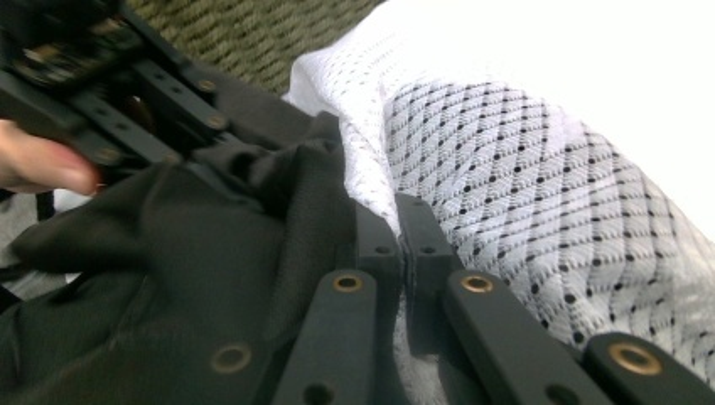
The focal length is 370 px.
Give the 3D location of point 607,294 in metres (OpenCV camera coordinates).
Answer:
(0.063, 0.023, 0.092)

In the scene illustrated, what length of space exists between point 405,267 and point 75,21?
0.531 ft

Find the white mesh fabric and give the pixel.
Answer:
(521,184)

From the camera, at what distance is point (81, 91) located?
0.504ft

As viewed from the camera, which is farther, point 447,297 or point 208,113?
point 208,113

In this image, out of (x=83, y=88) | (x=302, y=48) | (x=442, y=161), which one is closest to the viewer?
(x=442, y=161)

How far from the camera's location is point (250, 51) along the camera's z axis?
0.279 m

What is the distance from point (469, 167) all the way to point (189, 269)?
0.092m

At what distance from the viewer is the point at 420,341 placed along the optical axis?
80 mm

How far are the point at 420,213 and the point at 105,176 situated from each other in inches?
5.47

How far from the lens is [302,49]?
0.304m

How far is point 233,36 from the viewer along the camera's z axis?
26.7 centimetres

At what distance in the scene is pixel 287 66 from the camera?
0.993 feet

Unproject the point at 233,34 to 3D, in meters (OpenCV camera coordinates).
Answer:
(-0.090, -0.122, 0.266)

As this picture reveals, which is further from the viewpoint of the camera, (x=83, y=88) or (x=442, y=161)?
(x=83, y=88)

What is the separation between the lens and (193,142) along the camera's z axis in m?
0.183

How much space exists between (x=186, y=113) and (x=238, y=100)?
0.027 metres

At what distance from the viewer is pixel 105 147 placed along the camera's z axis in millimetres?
151
